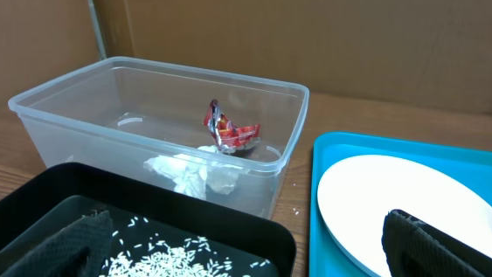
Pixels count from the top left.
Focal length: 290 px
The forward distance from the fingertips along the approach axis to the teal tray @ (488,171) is 9.9 in.
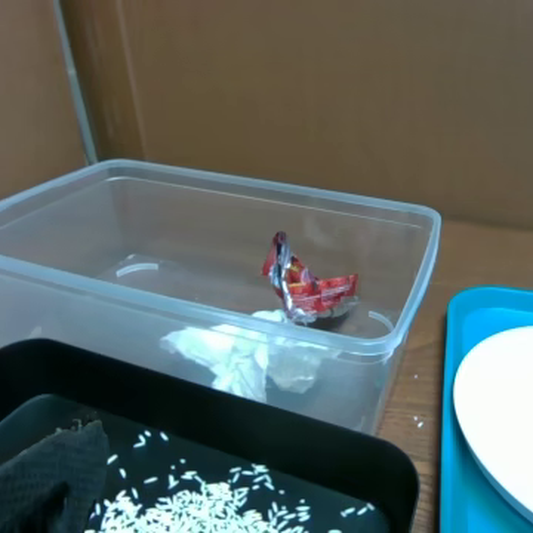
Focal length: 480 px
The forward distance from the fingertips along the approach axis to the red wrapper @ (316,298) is 8.9 in.
